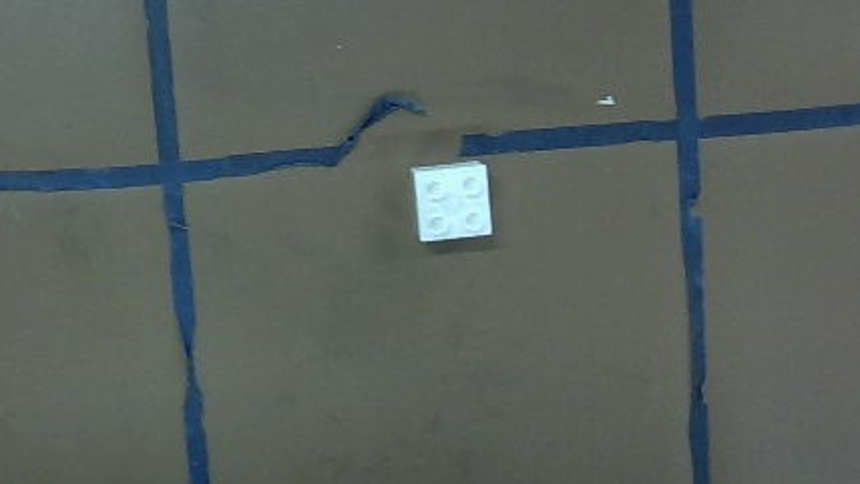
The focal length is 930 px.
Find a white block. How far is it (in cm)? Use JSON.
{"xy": [451, 191], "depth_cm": 41.6}
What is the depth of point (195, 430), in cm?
44.7
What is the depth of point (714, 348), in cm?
44.2
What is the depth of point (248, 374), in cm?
44.5
